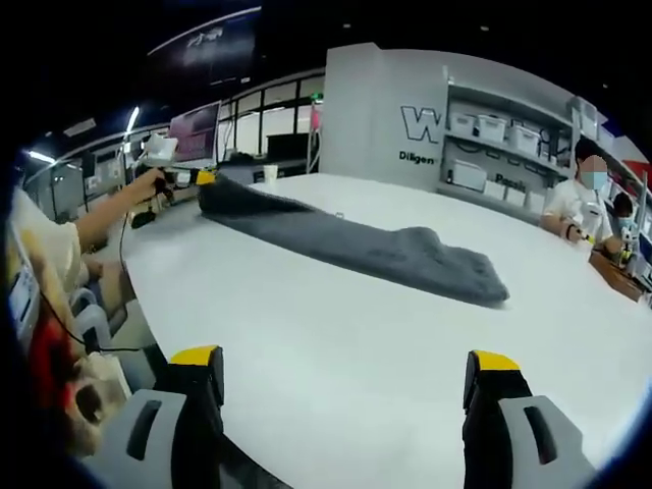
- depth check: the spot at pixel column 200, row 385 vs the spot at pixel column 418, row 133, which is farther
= spot at pixel column 418, row 133
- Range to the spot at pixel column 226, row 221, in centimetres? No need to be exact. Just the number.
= 46
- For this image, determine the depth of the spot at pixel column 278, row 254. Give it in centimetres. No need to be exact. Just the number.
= 35
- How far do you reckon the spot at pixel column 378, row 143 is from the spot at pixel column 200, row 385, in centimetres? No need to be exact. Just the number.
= 299
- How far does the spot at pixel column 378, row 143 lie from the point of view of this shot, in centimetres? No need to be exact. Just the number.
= 256
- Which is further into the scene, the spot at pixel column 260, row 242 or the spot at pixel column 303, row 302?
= spot at pixel column 260, row 242
